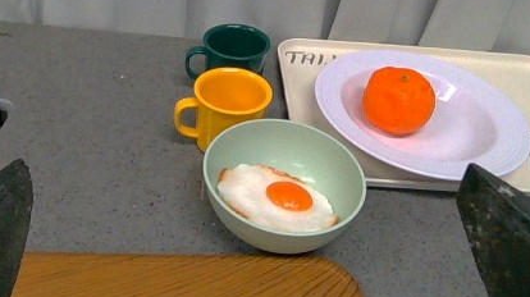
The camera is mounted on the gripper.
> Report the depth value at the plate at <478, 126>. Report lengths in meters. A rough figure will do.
Approx. 0.58 m
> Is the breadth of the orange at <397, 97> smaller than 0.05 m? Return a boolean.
False
